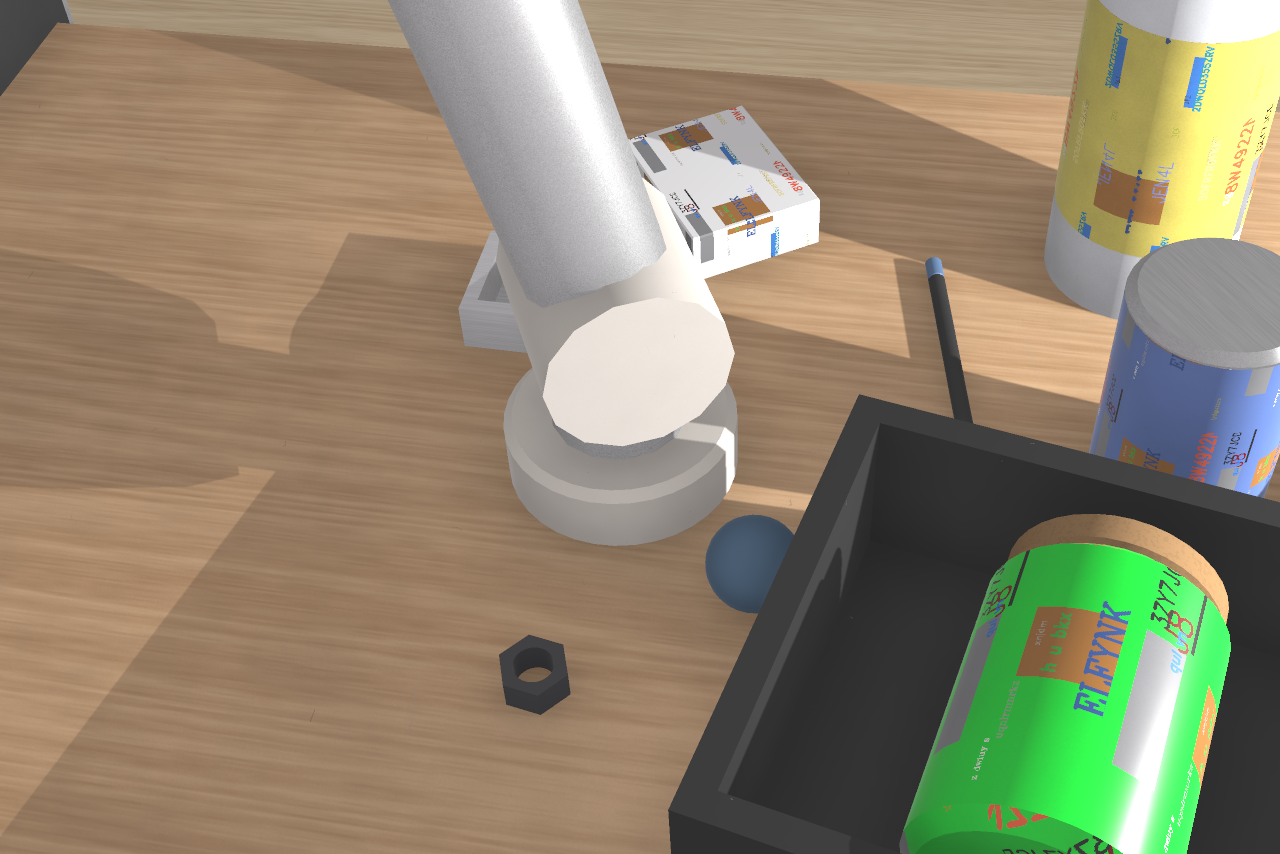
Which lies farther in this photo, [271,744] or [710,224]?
[710,224]

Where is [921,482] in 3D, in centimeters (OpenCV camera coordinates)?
(11.2, 2.2, 65.9)

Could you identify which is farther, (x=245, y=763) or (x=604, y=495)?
(x=604, y=495)

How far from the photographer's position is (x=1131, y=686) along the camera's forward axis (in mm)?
539

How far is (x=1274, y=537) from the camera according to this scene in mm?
604

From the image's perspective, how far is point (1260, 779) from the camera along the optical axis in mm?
611

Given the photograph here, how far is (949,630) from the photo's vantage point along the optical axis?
0.66 m

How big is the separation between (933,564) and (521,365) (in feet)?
0.72

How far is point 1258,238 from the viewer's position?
0.82 meters

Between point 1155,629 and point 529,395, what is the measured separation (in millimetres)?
288

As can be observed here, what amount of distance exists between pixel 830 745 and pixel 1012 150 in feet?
1.27

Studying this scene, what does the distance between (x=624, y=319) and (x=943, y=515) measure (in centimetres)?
15.7

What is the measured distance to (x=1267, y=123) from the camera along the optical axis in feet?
2.36

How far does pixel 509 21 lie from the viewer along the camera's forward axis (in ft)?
1.74

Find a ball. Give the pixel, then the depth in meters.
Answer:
(746, 560), 0.651 meters

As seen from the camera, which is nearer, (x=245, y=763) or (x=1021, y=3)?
(x=245, y=763)

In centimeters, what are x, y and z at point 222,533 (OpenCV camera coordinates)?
(-18.2, 4.6, 72.1)

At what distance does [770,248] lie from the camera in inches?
32.44

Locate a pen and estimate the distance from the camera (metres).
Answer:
(948,341), 0.771 metres
